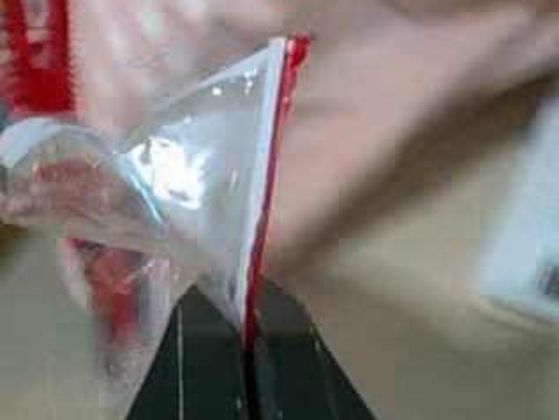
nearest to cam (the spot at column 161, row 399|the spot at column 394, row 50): the spot at column 161, row 399
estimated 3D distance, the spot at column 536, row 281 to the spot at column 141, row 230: 171 millimetres
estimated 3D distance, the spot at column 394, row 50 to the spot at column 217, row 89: 154 millimetres
